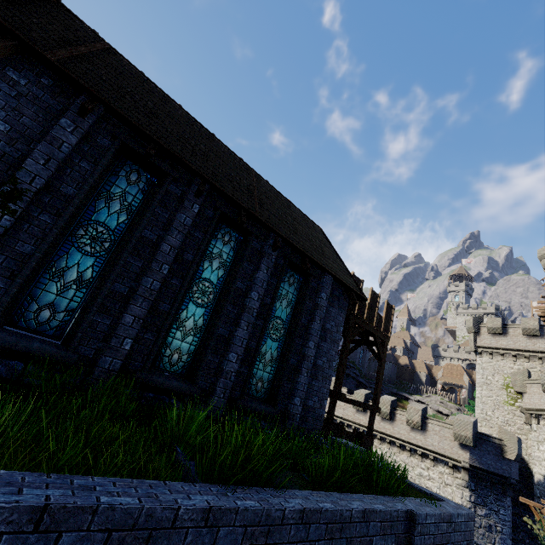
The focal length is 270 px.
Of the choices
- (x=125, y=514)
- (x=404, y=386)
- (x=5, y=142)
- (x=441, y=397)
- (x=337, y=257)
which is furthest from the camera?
(x=404, y=386)

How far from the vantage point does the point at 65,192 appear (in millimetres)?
5973

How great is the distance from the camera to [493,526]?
67.9 feet

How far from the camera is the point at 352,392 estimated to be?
33.0 meters

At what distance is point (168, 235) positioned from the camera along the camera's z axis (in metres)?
7.06

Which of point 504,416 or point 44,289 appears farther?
point 504,416

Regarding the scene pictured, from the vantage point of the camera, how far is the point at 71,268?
6082 millimetres

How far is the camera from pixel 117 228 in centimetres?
675

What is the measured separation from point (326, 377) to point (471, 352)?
8756 cm

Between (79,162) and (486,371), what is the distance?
129ft

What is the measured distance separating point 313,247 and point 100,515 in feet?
33.0

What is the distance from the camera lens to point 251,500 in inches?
131

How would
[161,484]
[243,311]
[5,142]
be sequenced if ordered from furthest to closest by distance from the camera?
[243,311] → [5,142] → [161,484]

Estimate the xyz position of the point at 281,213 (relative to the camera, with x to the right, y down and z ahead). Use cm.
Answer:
(36, -237, 1092)

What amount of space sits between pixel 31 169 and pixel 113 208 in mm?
1628

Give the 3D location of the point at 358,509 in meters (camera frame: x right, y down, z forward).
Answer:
(1.36, 3.76, 4.32)

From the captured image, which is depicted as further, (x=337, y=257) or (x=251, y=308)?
(x=337, y=257)

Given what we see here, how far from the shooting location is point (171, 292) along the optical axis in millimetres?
7184

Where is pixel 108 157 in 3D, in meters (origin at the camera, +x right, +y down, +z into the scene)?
(-3.91, -2.73, 6.50)

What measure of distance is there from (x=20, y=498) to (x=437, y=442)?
1198 inches

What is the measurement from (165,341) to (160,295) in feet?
4.14

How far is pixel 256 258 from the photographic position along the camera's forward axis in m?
9.06
